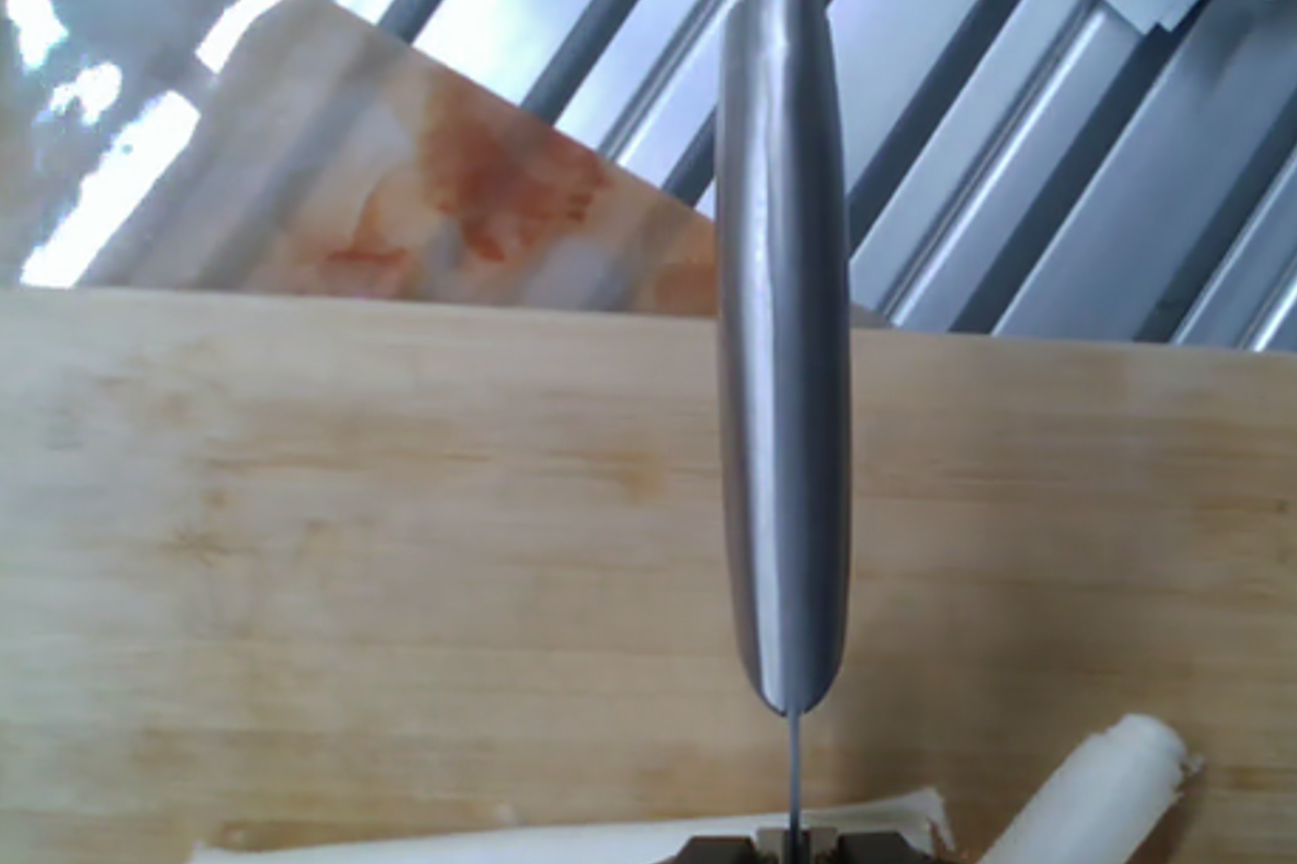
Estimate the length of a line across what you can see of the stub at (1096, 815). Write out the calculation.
Actual size ≈ 2.6 cm
Edges: (1052, 777), (1142, 855)
Size in pixels = √((1142 - 1052)² + (855 - 777)²) = 119 px
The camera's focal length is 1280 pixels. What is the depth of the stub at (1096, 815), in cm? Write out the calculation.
Distance from the camera = focal length × actual size / size in pixels = 1280 × 2.6 / 119 = 28.0 cm
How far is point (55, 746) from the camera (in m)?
0.286
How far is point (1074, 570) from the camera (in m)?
0.300
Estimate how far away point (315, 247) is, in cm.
31.3
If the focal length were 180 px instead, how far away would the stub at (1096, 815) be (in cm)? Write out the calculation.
Distance from the camera = focal length × actual size / size in pixels = 180 × 2.6 / 119 = 3.9 cm
